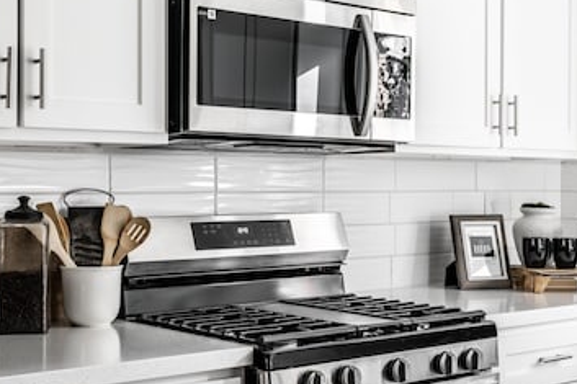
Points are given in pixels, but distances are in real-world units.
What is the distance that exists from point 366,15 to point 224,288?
0.80 m

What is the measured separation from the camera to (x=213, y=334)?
7.33 ft

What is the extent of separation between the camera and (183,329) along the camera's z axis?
2.33 metres

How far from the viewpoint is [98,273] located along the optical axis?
2.38 meters

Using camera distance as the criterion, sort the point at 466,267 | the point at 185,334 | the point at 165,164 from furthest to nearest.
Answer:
the point at 466,267 → the point at 165,164 → the point at 185,334

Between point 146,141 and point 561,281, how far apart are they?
4.98ft

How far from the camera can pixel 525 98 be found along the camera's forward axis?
3199 millimetres

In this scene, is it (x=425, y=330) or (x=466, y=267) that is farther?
(x=466, y=267)

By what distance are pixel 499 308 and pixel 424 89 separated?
2.12 feet

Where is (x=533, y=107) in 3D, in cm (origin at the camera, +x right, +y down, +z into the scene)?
(76, -27, 323)

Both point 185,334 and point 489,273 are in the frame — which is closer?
point 185,334

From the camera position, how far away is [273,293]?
283 cm

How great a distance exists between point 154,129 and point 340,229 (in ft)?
2.74

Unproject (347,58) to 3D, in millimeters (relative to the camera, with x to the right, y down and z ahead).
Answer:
(151, -343, 2652)

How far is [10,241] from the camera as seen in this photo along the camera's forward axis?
7.56 ft

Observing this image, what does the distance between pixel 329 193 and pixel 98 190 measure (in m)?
0.77

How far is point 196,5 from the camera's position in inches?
92.7

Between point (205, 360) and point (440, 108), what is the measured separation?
1.24 m

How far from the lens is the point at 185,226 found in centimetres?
267

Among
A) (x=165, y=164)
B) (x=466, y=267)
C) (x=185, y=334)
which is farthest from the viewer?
(x=466, y=267)

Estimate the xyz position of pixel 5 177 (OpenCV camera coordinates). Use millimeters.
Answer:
(-674, -35, 2478)

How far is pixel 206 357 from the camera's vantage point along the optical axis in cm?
204

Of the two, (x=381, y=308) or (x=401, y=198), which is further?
(x=401, y=198)
